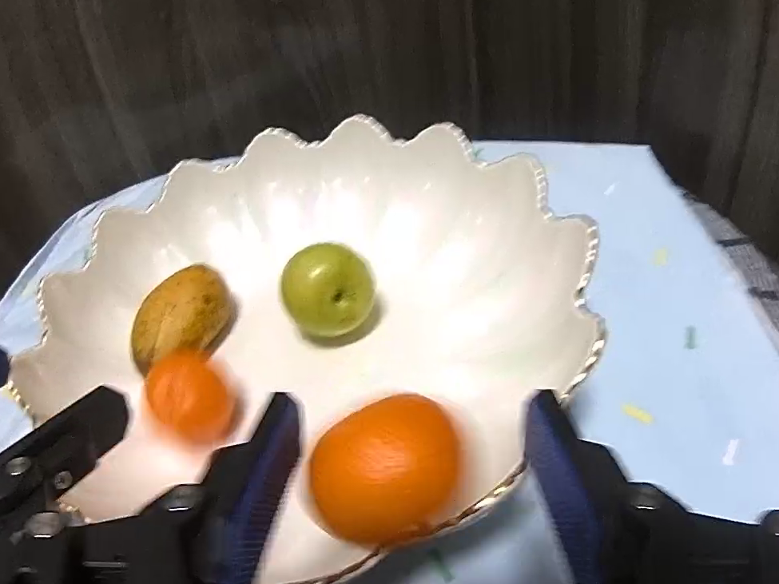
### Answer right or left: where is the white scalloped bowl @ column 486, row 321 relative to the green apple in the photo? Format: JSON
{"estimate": "right"}

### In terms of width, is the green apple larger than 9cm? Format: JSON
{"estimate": false}

